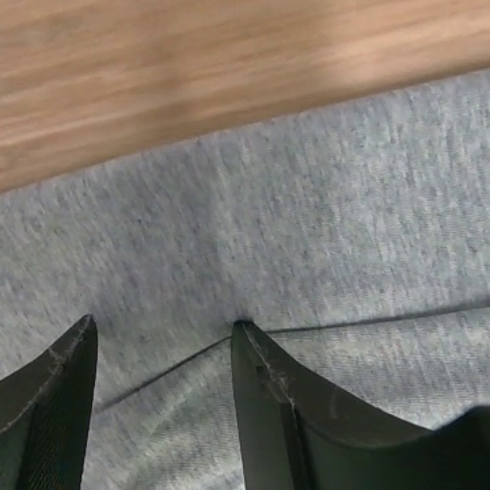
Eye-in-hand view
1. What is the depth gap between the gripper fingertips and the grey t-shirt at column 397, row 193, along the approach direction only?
0.016 meters
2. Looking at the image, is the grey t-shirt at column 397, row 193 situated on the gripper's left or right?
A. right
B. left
A.
